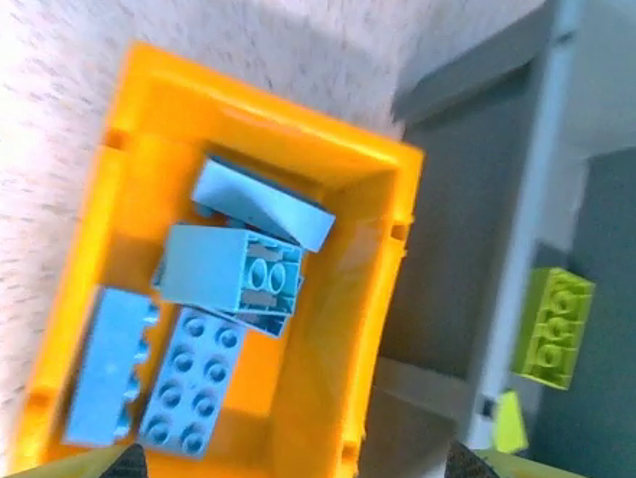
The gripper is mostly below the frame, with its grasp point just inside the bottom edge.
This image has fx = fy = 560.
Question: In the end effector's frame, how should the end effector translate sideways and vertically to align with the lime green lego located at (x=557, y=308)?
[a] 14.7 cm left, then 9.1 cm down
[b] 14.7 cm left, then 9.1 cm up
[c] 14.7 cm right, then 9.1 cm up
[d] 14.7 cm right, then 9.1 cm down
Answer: [d] 14.7 cm right, then 9.1 cm down

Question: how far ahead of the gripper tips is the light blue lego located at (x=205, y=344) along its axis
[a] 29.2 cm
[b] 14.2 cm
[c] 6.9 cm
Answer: [b] 14.2 cm

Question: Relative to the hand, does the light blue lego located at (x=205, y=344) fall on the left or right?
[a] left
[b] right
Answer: [a] left

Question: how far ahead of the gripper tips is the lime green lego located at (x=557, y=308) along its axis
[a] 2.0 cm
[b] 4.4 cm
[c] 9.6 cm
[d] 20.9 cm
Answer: [d] 20.9 cm

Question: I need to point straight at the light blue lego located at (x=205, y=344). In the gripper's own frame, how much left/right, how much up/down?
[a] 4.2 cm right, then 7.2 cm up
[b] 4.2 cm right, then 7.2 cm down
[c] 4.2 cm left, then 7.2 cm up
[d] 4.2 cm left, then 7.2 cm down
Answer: [d] 4.2 cm left, then 7.2 cm down

